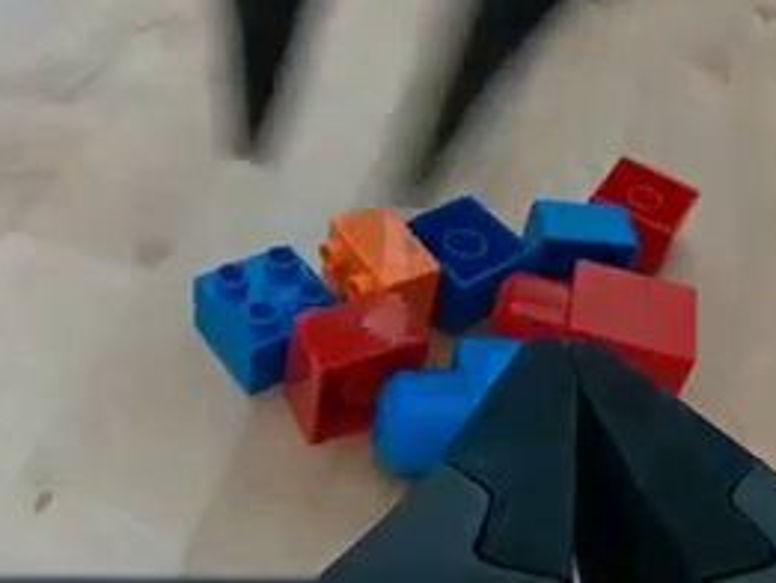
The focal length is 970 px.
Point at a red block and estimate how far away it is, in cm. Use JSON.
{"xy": [631, 310], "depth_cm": 28.1}
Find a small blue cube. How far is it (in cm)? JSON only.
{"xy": [572, 230], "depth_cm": 30.0}
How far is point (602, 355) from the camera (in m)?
0.099
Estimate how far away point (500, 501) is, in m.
0.068
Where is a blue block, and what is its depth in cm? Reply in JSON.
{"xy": [257, 292], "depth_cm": 26.9}
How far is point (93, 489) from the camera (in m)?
0.235
